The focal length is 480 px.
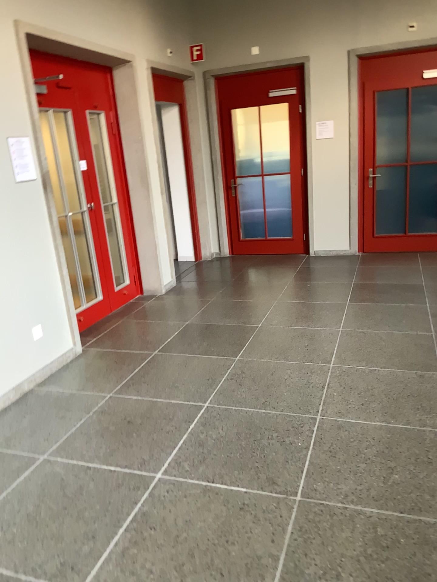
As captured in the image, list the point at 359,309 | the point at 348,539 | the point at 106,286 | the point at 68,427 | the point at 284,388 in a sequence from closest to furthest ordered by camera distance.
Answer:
1. the point at 348,539
2. the point at 68,427
3. the point at 284,388
4. the point at 359,309
5. the point at 106,286

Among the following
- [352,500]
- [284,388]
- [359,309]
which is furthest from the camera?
[359,309]

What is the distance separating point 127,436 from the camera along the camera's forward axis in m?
2.75

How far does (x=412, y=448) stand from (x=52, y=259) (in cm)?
276

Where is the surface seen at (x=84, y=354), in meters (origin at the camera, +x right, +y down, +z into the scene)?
(-1.10, 0.53, 3.94)

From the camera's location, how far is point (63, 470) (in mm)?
2492

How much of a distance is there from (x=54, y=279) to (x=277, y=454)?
7.21 feet

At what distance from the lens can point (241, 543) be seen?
76.5 inches

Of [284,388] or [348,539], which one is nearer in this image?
[348,539]

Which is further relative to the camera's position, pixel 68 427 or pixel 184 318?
pixel 184 318

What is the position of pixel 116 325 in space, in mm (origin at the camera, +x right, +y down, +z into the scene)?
(-964, 335, 4516)

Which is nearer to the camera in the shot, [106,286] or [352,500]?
[352,500]

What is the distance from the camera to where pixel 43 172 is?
3.56 meters

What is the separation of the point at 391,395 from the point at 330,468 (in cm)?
81

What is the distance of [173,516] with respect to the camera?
2.12 meters

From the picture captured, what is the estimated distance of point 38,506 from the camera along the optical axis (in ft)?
7.40

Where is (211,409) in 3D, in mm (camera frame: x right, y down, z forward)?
(-47, 733, 2953)

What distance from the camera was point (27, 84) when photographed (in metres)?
3.34

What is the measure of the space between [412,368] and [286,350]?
902mm

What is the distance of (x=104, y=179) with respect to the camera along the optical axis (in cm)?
482

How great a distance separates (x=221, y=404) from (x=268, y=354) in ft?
2.55

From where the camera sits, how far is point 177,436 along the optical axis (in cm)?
270

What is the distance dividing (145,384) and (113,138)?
2.77m
